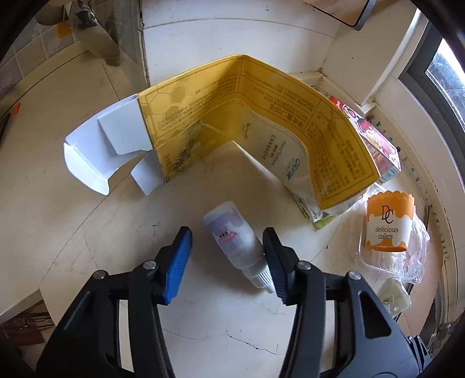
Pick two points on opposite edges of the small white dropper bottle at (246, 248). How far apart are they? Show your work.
True size ≈ 2.4 cm
Edges: (229, 261), (259, 239)
Size in pixels = √((259 - 229)² + (261 - 239)²) = 37 px
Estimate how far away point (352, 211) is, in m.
0.15
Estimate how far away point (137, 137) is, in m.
0.09
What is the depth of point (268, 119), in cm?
11.2
